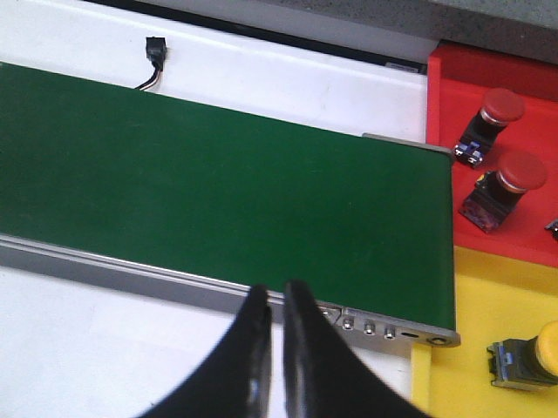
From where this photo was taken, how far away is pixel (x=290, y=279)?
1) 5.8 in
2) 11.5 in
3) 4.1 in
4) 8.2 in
2
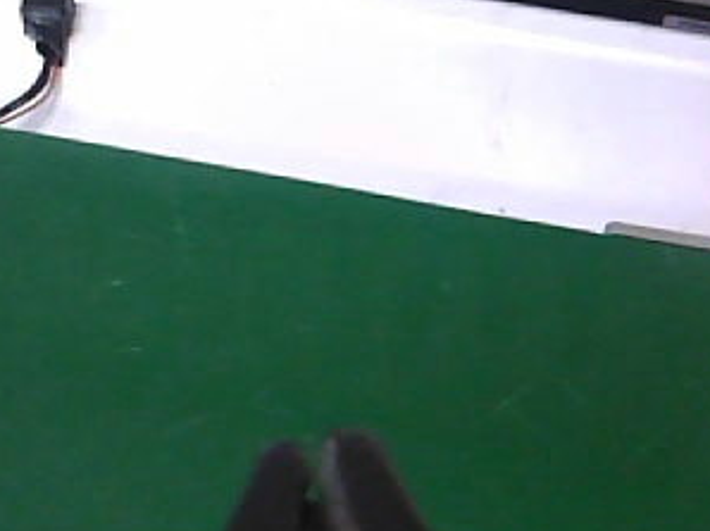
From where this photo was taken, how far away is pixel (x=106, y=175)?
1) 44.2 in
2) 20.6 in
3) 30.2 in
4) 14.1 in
4
